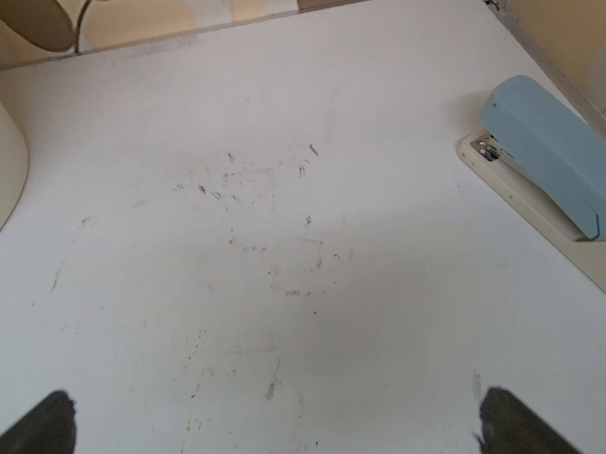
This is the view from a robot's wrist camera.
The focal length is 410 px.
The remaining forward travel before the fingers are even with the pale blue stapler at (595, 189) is 0.15 meters.
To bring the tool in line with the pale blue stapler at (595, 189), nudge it right.
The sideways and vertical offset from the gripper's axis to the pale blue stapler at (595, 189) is 0.19 meters to the right and 0.02 meters down.
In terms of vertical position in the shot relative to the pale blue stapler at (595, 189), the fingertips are further down.
